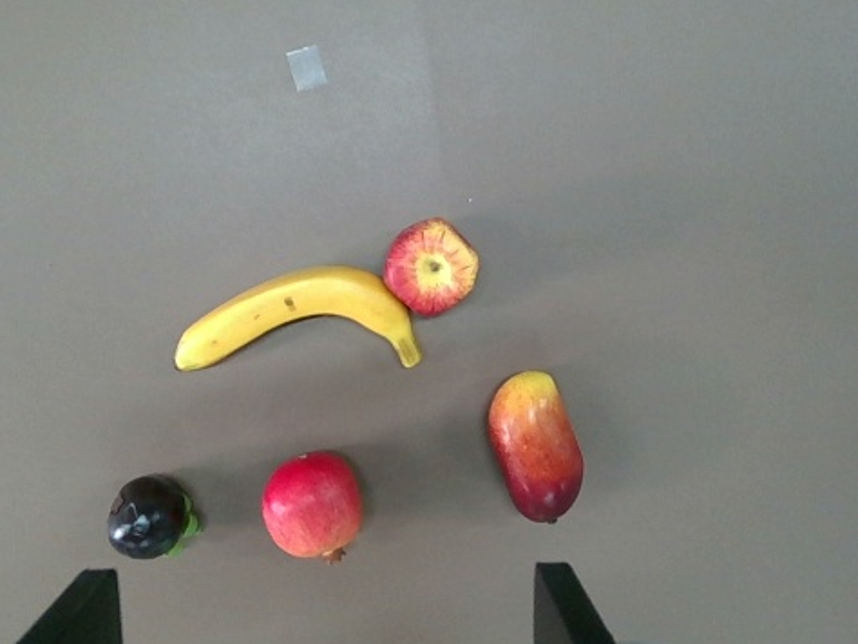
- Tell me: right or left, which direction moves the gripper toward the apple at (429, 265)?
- right
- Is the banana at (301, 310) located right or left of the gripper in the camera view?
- left
